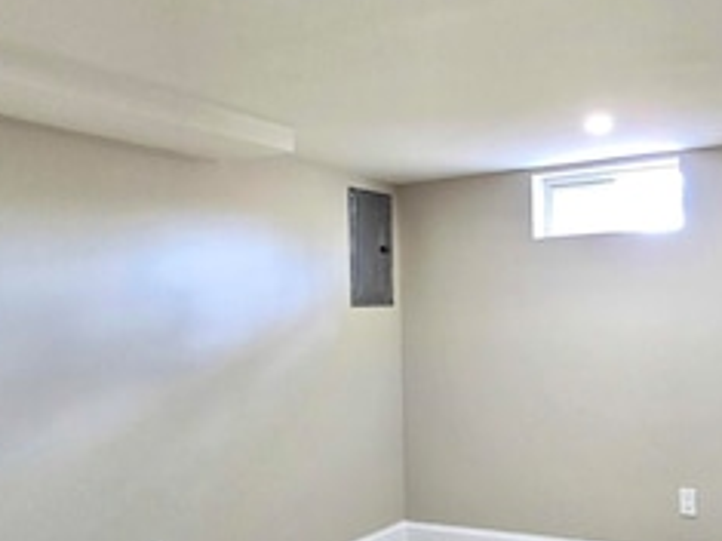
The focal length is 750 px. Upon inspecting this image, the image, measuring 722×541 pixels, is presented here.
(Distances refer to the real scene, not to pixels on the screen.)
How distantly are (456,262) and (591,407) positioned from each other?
1.12 m

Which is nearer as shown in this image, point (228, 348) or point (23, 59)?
point (23, 59)

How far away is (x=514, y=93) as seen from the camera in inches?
104

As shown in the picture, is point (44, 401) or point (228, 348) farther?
point (228, 348)

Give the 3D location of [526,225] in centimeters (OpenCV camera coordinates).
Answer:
(92, -24, 396)

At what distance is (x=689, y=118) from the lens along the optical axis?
2.86 m

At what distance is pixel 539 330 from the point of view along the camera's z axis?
3892mm

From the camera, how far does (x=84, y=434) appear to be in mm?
3001

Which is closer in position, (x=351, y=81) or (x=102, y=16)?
(x=102, y=16)

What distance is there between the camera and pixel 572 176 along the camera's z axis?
3861 mm

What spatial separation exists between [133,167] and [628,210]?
89.0 inches

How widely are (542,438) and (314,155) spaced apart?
184 cm

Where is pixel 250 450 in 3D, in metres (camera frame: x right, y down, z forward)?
(-0.45, 0.82, 3.56)

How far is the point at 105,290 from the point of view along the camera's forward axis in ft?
10.2

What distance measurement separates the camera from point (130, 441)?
313cm

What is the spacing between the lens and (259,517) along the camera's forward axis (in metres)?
3.56

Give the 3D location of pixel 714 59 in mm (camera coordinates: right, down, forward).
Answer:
(1122, -674, 2205)

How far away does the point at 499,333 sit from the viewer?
4.05 m

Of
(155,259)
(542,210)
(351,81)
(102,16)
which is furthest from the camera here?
(542,210)

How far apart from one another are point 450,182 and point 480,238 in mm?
377

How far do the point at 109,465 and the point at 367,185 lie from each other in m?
1.97

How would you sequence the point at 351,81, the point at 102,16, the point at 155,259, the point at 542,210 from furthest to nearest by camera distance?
the point at 542,210, the point at 155,259, the point at 351,81, the point at 102,16

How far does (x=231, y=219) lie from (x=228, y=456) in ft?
3.42
